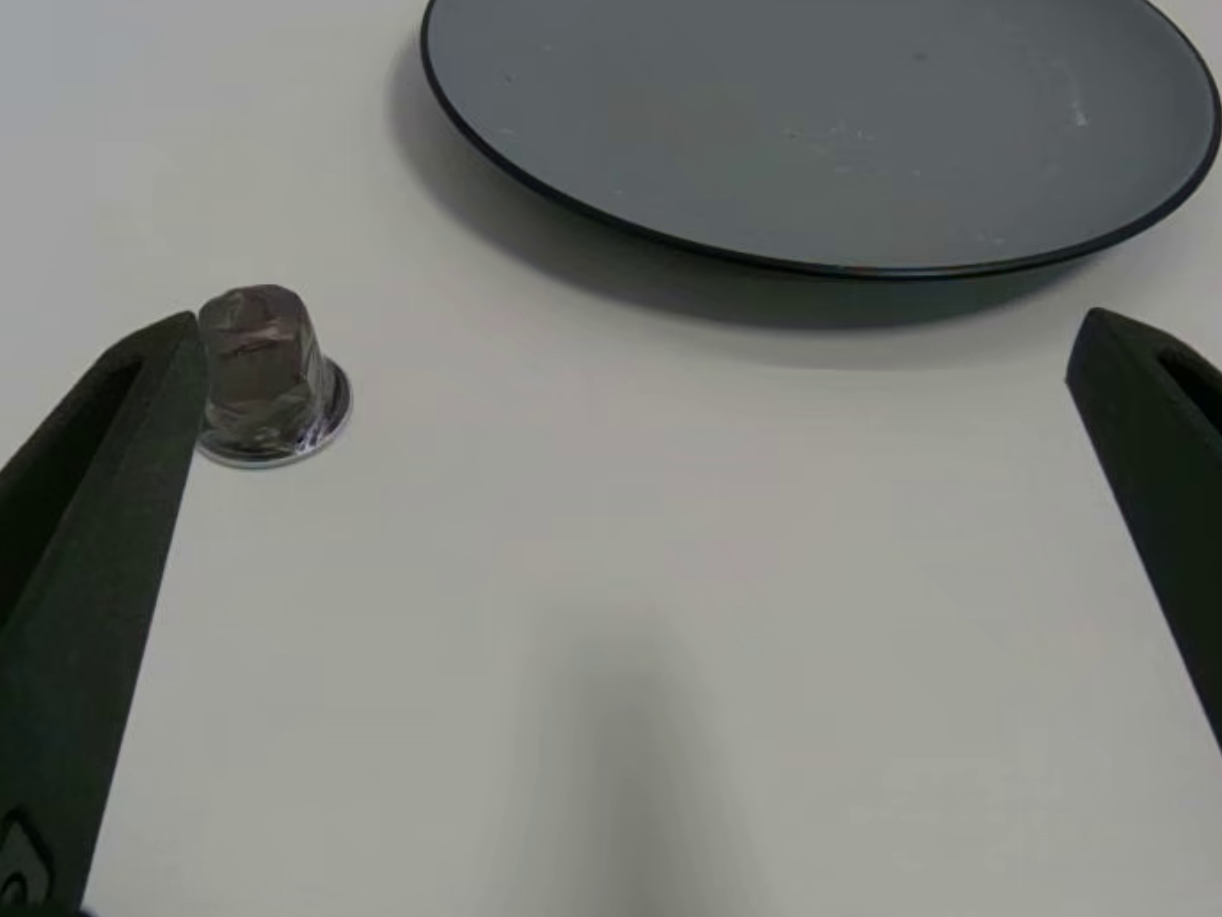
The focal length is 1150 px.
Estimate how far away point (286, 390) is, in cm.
23.1
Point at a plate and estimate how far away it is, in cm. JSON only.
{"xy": [825, 73], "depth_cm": 34.8}
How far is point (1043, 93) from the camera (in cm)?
34.0
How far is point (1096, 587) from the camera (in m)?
0.221
